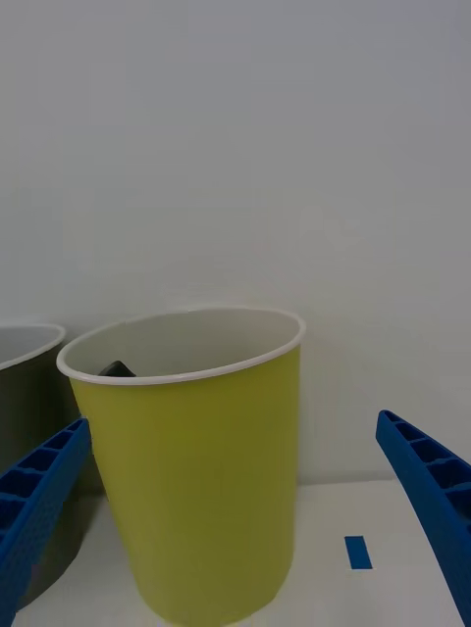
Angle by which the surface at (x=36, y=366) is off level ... 76 degrees
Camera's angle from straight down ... 78 degrees
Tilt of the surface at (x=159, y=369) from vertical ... 0 degrees
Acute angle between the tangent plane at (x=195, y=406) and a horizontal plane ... 78 degrees
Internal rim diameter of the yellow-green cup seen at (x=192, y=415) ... 186 millimeters
